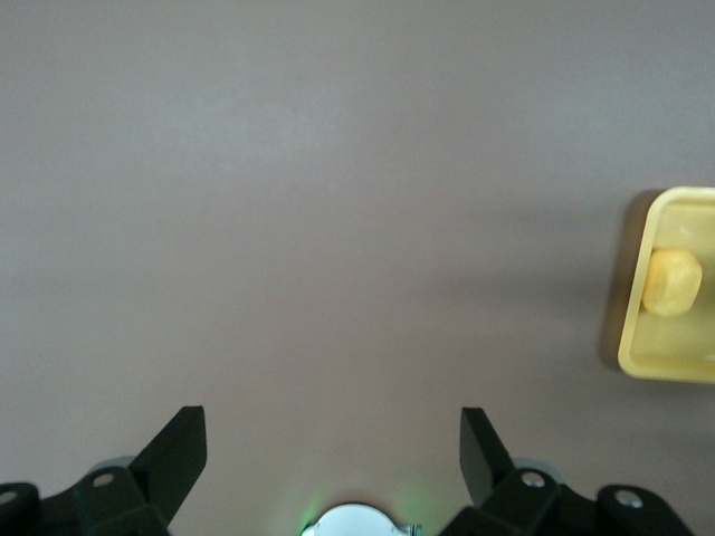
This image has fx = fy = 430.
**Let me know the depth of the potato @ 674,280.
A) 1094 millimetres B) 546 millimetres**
B

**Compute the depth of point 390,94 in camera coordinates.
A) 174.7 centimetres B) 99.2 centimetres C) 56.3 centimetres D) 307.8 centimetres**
C

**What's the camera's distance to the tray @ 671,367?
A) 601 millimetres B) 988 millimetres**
A

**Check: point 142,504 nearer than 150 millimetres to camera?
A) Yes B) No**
A

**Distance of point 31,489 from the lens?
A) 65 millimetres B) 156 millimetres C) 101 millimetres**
C

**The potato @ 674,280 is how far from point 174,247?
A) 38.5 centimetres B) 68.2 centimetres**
B

